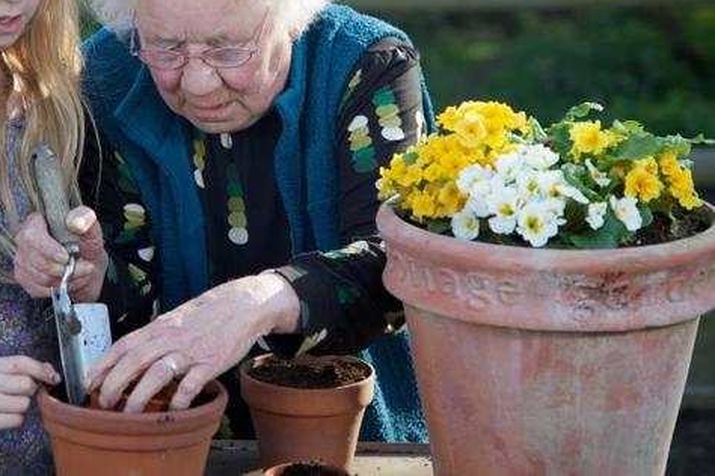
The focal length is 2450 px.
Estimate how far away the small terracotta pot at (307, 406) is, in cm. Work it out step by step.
Edges: (241, 391), (373, 391)
Actual size: about 13.0 cm
Size in the image = 373 - 241 = 132 px
Depth = focal length * actual size / size in the image = 2450 * 13.0 / 132 = 241.3 cm
